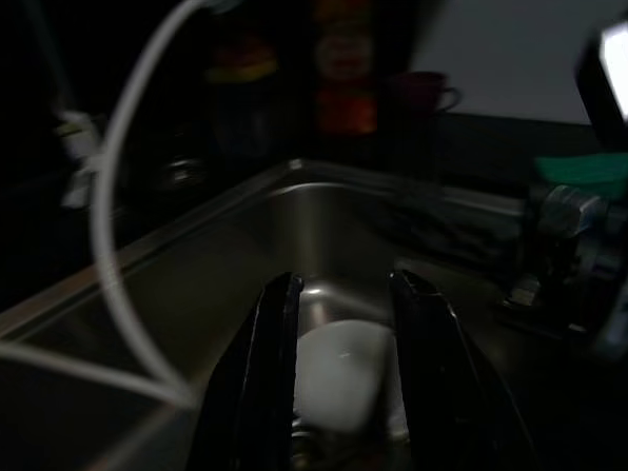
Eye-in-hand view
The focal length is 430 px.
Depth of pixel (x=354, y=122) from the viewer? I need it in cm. 60.9
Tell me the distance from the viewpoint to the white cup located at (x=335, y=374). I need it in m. 0.496
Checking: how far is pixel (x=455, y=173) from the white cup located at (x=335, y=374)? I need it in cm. 27.4
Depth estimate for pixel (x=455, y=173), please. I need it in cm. 50.3
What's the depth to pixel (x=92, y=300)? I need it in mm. 401
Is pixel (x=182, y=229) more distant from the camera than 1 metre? No.
